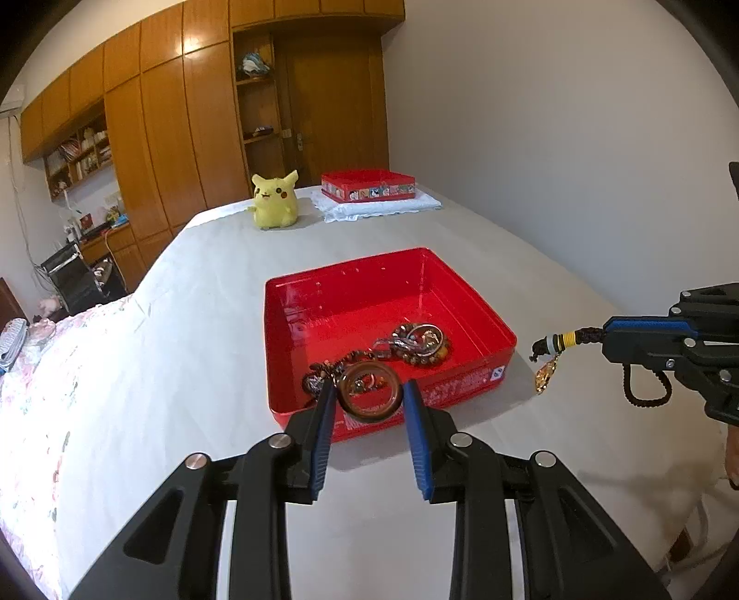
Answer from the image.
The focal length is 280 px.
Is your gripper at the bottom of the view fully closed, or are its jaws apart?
Partly open, jaws apart
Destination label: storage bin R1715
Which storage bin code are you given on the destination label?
R1715
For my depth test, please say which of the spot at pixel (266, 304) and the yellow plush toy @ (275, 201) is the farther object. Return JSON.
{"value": "yellow plush toy @ (275, 201)"}
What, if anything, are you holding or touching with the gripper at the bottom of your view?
I'm holding a brown ring-shaped object between the jaws.
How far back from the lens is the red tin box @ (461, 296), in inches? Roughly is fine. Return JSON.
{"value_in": 14}
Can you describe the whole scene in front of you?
I see a pale covered surface with an open red box holding beaded jewellery, and a yellow plush toy and another red box farther back. A second gripper on the right has a dark cord with a gold-coloured charm hanging from it. Wooden cabinets and a plain light wall are in the background.
